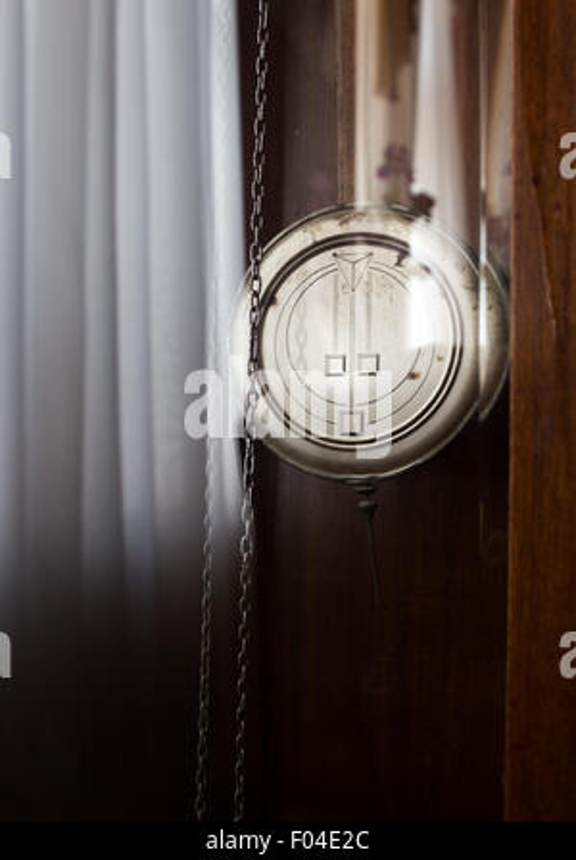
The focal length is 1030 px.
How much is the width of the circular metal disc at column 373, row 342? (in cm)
15.0
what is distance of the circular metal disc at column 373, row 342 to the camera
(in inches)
22.3
